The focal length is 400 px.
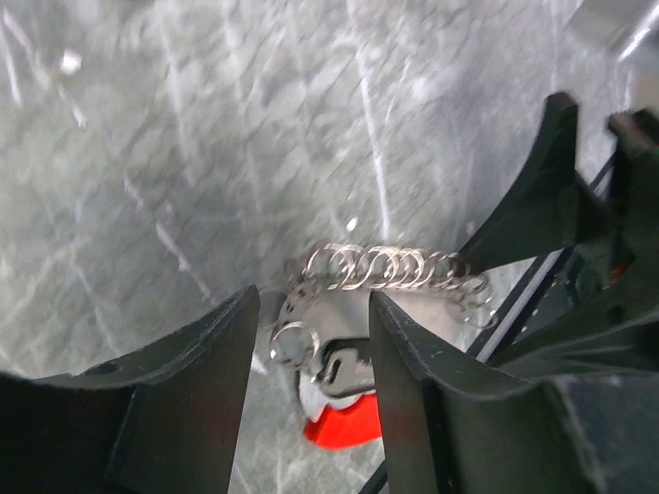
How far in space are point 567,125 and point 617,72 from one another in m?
0.31

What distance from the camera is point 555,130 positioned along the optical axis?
0.21 meters

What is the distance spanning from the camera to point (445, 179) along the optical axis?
0.27 meters

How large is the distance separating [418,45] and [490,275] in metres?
0.17

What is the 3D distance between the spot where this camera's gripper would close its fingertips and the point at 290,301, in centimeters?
5.5

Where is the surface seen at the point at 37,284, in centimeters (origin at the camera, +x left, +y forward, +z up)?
(10.3, 14.2, -1.2)

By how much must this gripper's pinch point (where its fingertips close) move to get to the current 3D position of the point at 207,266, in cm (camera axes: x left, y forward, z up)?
(4.7, 2.8, 1.0)

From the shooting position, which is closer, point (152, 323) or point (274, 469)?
point (152, 323)

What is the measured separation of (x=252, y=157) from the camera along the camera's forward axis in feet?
0.61

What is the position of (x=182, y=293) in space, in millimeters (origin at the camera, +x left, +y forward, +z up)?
(62, 172, -19)

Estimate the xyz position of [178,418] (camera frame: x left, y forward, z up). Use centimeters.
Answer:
(2.7, 7.3, -3.1)

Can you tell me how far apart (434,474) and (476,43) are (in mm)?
295

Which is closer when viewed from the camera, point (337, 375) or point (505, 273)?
point (337, 375)

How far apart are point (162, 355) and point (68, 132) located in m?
0.11

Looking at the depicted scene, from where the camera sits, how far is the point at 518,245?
25.4 cm

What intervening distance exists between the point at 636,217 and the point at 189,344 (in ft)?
0.63

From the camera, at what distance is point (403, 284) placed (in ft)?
0.81

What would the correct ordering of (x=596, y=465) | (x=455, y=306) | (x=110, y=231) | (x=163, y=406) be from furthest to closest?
(x=455, y=306)
(x=110, y=231)
(x=163, y=406)
(x=596, y=465)

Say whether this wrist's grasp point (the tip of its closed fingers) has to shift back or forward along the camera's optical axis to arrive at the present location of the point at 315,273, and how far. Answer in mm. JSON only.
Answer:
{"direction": "forward", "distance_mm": 61}

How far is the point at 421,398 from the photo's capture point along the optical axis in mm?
65

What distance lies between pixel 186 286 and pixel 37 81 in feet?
0.30

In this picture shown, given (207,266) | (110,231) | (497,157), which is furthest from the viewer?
(497,157)

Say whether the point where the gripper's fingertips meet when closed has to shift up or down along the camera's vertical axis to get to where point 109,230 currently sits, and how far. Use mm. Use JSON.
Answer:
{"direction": "up", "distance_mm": 25}

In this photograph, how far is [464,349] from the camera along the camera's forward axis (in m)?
0.29

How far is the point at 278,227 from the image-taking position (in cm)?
19.7

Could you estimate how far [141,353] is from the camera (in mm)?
86

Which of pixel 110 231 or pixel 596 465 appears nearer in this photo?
pixel 596 465
